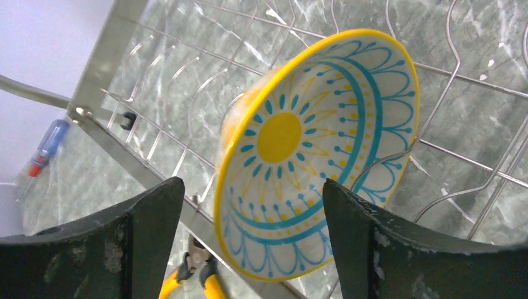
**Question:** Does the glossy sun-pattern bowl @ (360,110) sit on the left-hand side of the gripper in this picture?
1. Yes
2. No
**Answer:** 2

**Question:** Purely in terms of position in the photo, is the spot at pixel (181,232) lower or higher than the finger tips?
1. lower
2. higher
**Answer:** 1

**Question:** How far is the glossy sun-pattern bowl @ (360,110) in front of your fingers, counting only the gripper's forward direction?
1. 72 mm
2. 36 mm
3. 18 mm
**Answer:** 2

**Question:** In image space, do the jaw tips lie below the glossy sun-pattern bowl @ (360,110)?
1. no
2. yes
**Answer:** 2

